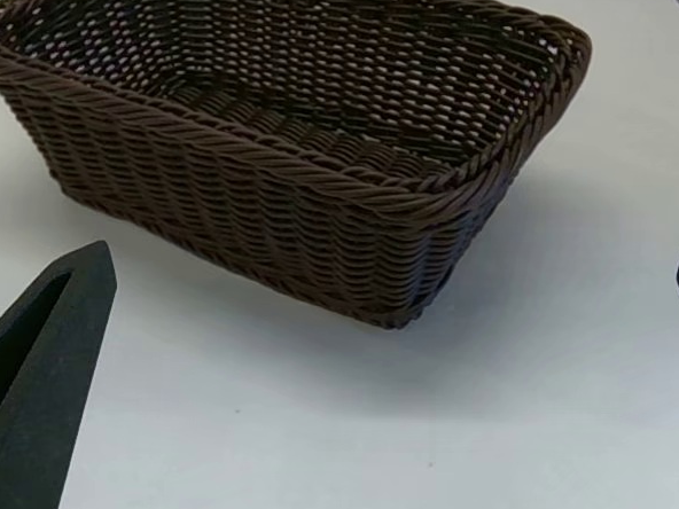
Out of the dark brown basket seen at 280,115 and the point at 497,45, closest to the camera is the point at 497,45.
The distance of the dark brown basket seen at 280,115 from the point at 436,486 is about 28.8 cm.
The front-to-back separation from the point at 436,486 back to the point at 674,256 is 10.6 cm.
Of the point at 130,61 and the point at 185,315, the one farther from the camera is the point at 130,61.
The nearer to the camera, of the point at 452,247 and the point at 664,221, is the point at 452,247.
